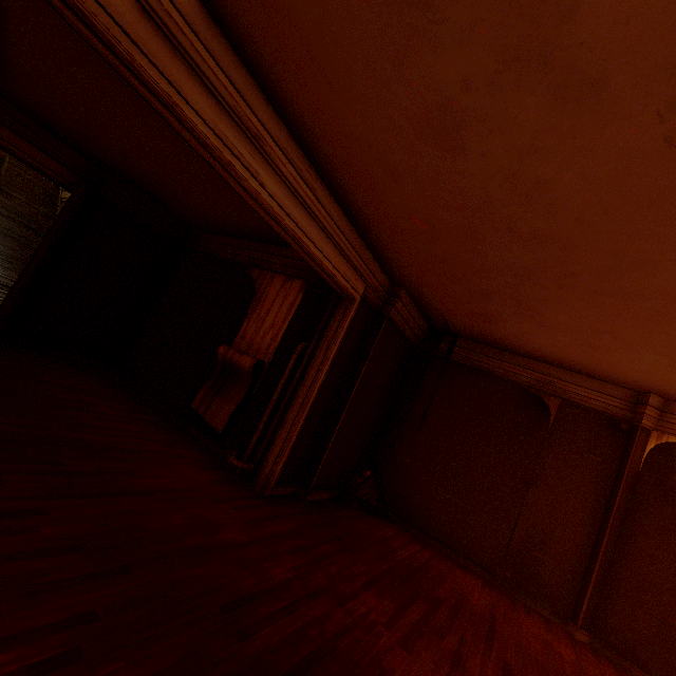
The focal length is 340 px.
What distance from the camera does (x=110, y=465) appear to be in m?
3.67

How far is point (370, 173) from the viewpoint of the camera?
11.1 feet

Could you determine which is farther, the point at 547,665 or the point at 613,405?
the point at 613,405

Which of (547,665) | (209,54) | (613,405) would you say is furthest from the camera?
(613,405)

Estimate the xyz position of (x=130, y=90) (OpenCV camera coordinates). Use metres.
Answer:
(-2.37, -2.83, 3.86)

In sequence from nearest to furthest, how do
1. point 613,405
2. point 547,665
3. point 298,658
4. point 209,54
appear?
point 298,658
point 209,54
point 547,665
point 613,405

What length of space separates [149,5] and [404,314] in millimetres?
4965

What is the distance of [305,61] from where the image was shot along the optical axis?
2508 mm

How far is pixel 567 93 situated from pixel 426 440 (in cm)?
589

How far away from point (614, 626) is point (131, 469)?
22.5 ft

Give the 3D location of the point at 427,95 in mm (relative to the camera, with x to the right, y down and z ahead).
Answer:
(617, -1677, 2338)

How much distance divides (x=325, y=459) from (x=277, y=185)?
420cm

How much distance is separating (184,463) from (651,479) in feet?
22.8

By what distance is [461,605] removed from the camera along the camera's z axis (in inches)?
167

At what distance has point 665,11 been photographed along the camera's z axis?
1.48m

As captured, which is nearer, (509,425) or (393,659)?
(393,659)

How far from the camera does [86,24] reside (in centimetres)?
205

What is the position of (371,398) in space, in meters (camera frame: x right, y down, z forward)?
(0.62, 1.14, 6.34)

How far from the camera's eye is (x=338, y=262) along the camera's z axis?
4609 mm

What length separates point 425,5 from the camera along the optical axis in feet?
6.07

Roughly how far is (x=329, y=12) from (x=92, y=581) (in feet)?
12.8

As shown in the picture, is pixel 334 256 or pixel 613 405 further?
pixel 613 405

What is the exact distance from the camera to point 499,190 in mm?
2855
